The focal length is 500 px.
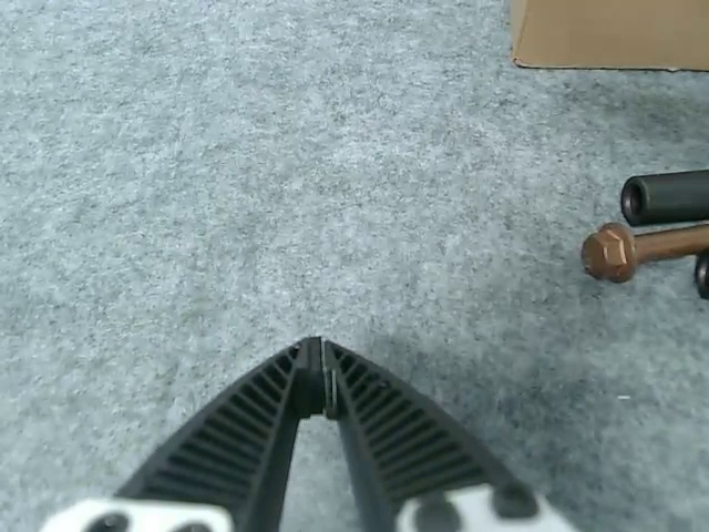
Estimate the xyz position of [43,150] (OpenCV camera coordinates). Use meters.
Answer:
(-0.140, -0.053, 0.227)

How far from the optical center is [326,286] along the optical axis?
185 millimetres

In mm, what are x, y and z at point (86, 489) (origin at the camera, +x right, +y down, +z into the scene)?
(-84, 71, 159)

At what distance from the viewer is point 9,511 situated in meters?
0.158

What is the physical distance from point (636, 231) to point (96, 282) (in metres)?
0.204

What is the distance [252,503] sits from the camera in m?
0.079

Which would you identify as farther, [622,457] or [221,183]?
[221,183]

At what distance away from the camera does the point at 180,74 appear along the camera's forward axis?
9.57 inches

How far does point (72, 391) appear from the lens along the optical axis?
0.174 meters

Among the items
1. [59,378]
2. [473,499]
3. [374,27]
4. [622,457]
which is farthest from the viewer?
[374,27]

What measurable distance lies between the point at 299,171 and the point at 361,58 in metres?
0.071

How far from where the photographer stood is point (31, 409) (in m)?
0.172

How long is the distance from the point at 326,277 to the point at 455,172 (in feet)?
0.227

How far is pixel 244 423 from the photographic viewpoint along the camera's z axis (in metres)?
0.098

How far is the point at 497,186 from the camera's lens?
199mm

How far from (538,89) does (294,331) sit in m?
0.150

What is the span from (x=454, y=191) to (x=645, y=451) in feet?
0.359

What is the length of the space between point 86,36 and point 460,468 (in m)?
0.285

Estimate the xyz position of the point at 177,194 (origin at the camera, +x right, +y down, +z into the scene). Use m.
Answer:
(-0.073, -0.030, 0.209)

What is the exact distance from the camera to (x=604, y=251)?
167 millimetres

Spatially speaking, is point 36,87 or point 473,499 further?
point 36,87

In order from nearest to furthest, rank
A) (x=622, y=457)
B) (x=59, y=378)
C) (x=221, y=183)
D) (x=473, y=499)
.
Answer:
1. (x=473, y=499)
2. (x=622, y=457)
3. (x=59, y=378)
4. (x=221, y=183)
